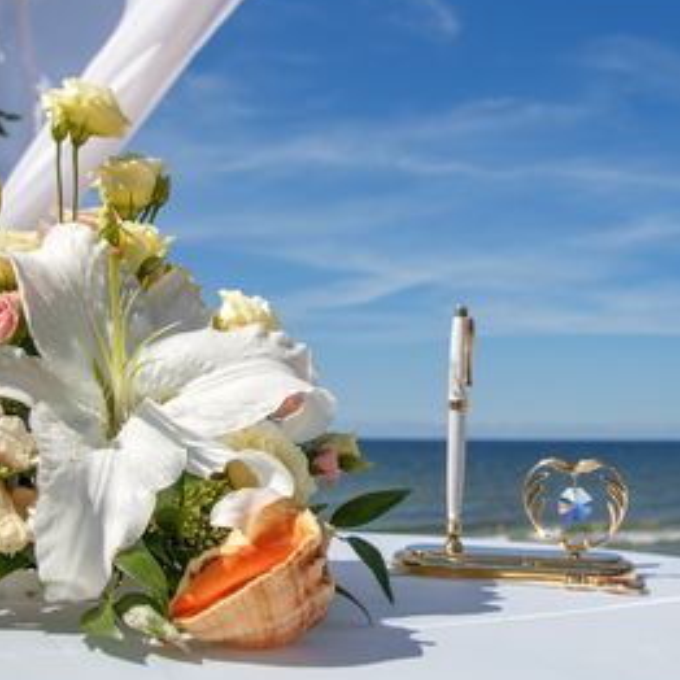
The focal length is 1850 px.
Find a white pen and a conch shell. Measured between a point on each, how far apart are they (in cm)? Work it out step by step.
White pen: pixel (458, 421), depth ≈ 102.5 cm
Conch shell: pixel (258, 582), depth ≈ 77.3 cm
Offset across the image ≈ 9.8 cm
Depth offset = 102.5 - 77.3 = 25.2 cm
Total distance = √(offset across the image² + depth offset²) = √(9.8² + 25.2²) = 27.0 cm
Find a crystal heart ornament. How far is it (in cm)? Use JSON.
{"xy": [574, 502], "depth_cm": 101.2}
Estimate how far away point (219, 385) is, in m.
0.83
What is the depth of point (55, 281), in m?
0.82
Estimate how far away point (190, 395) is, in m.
0.83
